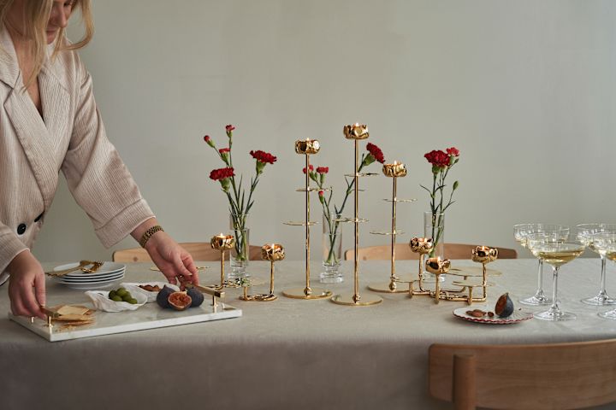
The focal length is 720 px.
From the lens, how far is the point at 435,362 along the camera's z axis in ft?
4.30

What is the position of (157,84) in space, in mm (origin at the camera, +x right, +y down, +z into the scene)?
(-666, -533, 3186)

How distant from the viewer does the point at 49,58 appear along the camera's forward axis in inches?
76.2

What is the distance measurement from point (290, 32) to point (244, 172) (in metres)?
0.66

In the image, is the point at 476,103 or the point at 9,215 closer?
the point at 9,215

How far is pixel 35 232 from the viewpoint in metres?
2.01

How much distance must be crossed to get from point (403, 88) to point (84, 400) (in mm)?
2210

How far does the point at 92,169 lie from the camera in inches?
78.3

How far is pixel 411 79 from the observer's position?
10.6ft

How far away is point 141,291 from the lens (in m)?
1.67

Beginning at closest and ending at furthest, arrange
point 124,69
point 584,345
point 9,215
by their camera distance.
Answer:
point 584,345
point 9,215
point 124,69

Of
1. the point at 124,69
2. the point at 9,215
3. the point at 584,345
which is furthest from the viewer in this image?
the point at 124,69

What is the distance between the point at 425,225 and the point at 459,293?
0.25 meters

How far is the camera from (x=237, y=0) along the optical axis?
317 cm

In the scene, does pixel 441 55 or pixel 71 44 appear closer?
pixel 71 44

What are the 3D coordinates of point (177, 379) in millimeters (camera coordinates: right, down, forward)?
(-255, 342, 1406)

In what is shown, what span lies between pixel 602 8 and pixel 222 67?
172 centimetres

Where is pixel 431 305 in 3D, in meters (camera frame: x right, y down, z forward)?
(0.29, 0.24, 1.69)

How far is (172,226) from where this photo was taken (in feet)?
10.7

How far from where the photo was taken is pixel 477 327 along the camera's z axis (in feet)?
4.92

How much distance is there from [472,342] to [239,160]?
1.98m

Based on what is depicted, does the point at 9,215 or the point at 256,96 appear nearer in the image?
the point at 9,215

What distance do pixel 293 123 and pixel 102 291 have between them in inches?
65.4
